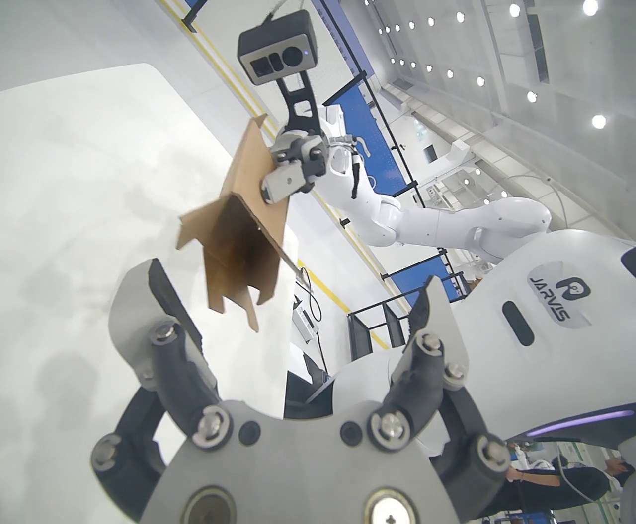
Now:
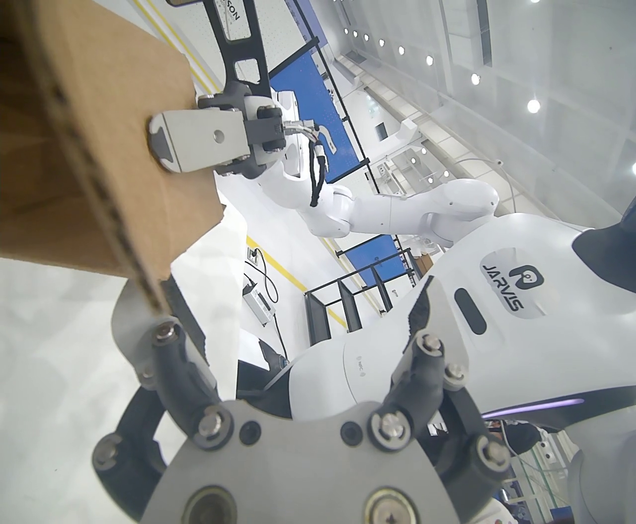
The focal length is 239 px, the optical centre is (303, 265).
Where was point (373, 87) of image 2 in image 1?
[421, 111]
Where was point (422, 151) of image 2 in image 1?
[476, 172]
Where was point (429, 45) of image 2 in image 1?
[479, 67]
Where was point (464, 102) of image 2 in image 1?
[521, 120]
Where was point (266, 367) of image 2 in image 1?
[310, 380]
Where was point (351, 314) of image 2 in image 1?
[396, 338]
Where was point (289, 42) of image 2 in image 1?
[338, 78]
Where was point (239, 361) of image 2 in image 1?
[288, 372]
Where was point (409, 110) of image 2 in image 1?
[460, 132]
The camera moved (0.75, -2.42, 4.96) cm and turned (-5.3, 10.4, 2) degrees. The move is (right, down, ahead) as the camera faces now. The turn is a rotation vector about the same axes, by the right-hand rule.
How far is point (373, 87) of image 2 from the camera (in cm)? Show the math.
In image 1: (421, 111)
Lens distortion: too large to triangulate
Depth by eye ≈ 542.7 cm
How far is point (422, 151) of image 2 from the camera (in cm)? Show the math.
In image 1: (476, 172)
Lens distortion: too large to triangulate
Depth by eye ≈ 517.1 cm
